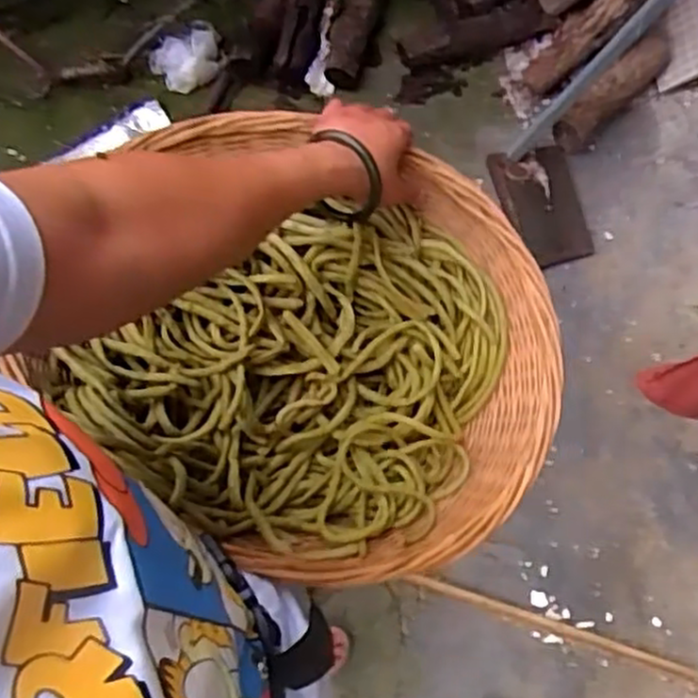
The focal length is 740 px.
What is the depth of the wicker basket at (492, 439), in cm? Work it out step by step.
Opposite edges: (314, 113), (318, 587)
Real size ≈ 39.9 cm
Size in pixels = √((318 - 314)² + (587 - 113)²) = 474 px
Depth = focal length · real size / size in pixels = 740 · 39.9 / 474 = 62.3 cm
